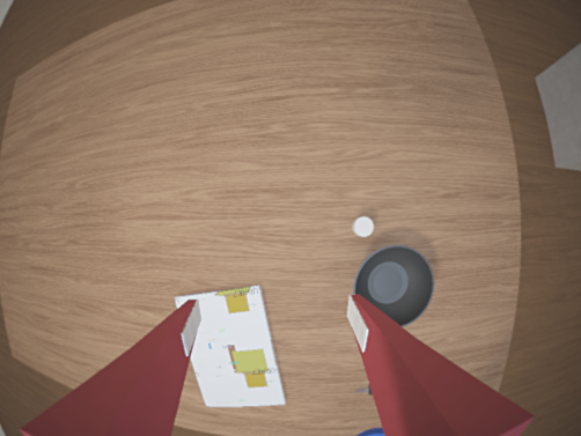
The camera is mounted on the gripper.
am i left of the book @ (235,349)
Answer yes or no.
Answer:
No
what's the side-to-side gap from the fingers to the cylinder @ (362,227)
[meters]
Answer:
right: 0.128
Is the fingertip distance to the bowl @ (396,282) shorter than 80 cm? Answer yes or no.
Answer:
Yes
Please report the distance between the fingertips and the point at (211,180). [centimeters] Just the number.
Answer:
35.6
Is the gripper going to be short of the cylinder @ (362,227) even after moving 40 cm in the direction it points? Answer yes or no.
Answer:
No
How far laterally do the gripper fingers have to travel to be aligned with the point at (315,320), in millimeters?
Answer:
right: 69
